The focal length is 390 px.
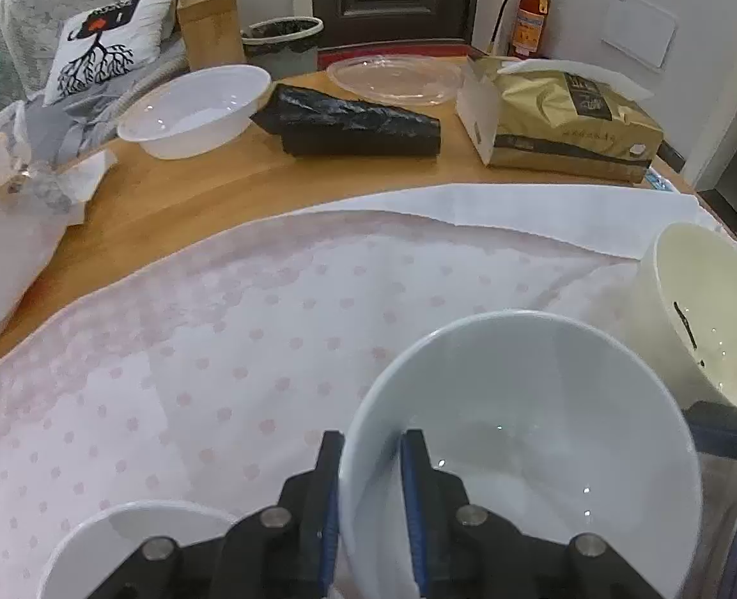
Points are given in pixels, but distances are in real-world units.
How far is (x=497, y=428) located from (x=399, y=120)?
0.713 feet

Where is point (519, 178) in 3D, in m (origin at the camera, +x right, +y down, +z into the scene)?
(0.113, -0.094, 0.271)

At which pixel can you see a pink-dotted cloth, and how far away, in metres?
(170, 367), 0.177 metres

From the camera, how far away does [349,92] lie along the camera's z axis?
34.7 cm

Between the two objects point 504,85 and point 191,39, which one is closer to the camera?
point 504,85

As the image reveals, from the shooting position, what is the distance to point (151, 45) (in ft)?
2.58

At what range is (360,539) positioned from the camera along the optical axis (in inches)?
3.48

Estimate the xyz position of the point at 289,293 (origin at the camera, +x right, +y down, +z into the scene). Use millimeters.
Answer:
(-41, -4, 205)

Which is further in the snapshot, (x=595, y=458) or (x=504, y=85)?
(x=504, y=85)

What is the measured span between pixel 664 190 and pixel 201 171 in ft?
1.34

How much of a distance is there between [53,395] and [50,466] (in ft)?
0.14

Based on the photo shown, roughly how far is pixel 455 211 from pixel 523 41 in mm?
1796

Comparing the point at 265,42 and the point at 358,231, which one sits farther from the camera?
the point at 265,42

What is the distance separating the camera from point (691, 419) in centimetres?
10.2

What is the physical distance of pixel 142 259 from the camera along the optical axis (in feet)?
0.74

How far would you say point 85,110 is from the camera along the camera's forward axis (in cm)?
62.7

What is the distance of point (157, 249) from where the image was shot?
230 mm

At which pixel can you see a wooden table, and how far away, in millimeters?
[220,184], 266 millimeters

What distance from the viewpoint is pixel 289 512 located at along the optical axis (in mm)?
77
